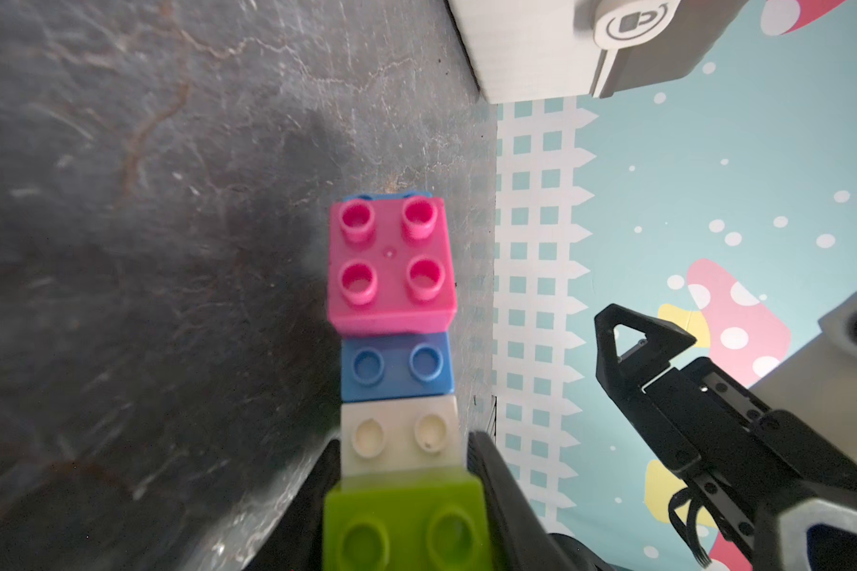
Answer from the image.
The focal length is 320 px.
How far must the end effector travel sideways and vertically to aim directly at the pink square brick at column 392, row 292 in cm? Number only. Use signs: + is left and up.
(0.3, 4.7)
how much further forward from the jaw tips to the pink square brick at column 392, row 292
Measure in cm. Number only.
1.0
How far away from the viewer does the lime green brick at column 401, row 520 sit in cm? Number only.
6.5
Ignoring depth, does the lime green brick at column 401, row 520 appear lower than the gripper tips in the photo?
yes
